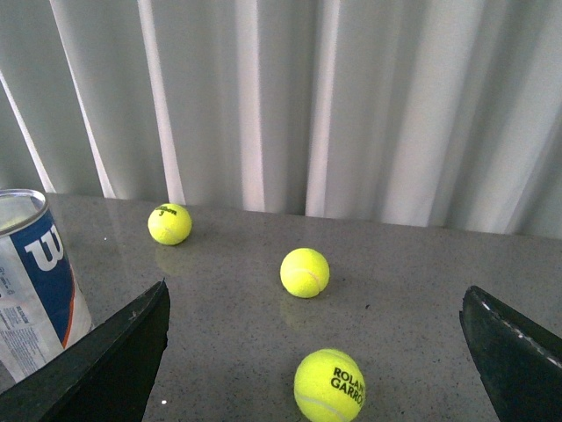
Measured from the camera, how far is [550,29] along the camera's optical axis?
0.478m

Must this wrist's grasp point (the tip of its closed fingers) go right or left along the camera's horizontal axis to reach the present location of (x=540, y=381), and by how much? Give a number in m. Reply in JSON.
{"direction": "right", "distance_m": 0.047}

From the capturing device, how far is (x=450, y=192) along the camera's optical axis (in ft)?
2.160

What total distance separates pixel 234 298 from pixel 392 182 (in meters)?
0.361

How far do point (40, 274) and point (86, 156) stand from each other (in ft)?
1.735

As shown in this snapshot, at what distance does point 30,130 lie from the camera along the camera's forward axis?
65.3 centimetres

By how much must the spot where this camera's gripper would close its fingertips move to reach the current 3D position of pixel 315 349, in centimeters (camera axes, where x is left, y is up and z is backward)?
(-3.3, -13.6, -31.2)

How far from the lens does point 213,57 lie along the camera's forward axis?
58.3 centimetres

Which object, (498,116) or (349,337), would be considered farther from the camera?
(498,116)

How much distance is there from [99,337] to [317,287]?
15.89 inches

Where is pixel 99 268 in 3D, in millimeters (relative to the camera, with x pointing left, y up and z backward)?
(278, -82, -532)

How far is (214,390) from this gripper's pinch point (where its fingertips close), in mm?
320

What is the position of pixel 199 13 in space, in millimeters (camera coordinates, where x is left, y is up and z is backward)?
(128, 315, -542)

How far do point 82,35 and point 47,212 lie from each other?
1.437ft

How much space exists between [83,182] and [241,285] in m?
0.467

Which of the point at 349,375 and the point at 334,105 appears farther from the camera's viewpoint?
the point at 334,105

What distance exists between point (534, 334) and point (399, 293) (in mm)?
442

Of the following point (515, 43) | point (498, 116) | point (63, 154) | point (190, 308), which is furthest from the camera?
point (63, 154)

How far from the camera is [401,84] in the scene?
55.6cm

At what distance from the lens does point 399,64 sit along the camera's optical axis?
54.1cm

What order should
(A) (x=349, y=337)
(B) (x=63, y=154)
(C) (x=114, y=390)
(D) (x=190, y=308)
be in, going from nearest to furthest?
(C) (x=114, y=390)
(A) (x=349, y=337)
(D) (x=190, y=308)
(B) (x=63, y=154)

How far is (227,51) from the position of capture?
573mm

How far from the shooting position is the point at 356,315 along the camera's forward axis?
0.459 meters

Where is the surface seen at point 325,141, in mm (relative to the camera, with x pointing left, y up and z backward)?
(-74, 124, -594)

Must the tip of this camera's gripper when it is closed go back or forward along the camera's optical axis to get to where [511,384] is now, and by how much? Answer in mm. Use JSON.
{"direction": "back", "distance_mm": 20}

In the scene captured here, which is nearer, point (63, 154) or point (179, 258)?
point (179, 258)

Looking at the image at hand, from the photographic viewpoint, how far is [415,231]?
2.099ft
